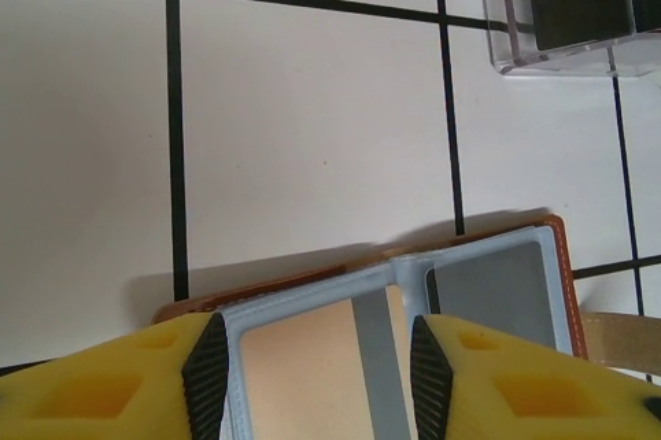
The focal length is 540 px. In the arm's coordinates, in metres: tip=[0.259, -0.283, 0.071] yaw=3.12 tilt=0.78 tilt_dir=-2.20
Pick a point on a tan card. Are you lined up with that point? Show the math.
Tan card: at (301, 379)
Where the gripper would land if lowered straight down: (205, 296)
Gap right in the image ~ 0.025 m
Gap up in the image ~ -0.022 m
Image right, in the arm's axes = (cos(yaw), sin(yaw)) = (cos(3.12), sin(3.12)) = (-1.000, 0.022)
Image up, in the arm's axes = (-sin(yaw), cos(yaw)) = (-0.022, -1.000)
Move = gap right * image right + gap up * image up = 0.025 * (-1.000, 0.022) + (-0.022) * (-0.022, -1.000) = (-0.025, 0.023) m
New position = tip + move = (0.259, -0.283) + (-0.025, 0.023) = (0.234, -0.260) m
Distance to move = sqrt((-0.025)**2 + 0.023**2) = 0.034 m
Lined up (within 0.02 m)? 0.034 >= 0.02, so no
